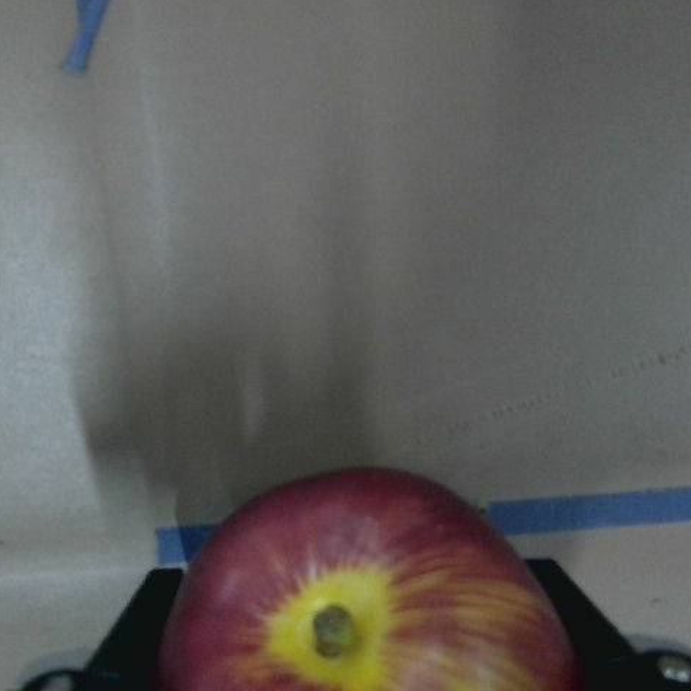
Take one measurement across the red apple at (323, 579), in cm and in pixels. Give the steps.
Actual size ≈ 6.8 cm
Edges: (185, 579), (533, 579)
Size in pixels = 533 - 185 = 348 px
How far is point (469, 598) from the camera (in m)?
0.116
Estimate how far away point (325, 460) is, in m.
0.145
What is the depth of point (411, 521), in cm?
12.8
